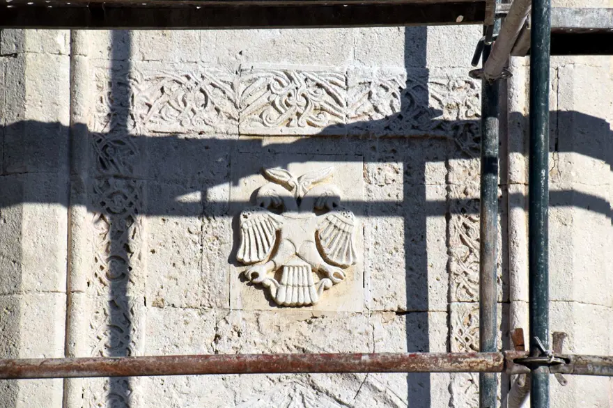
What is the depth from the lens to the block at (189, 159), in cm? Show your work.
Edges: (148, 158), (230, 162)
Physical size parallel to the image plane ≈ 23.6 cm
Apparent size = sqrt((230 - 148)^2 + (162 - 158)^2) = 82 px
Focal length ≈ 3800 px
Depth = focal length * physical size / apparent size = 3800 * 23.6 / 82 = 1093.7 cm
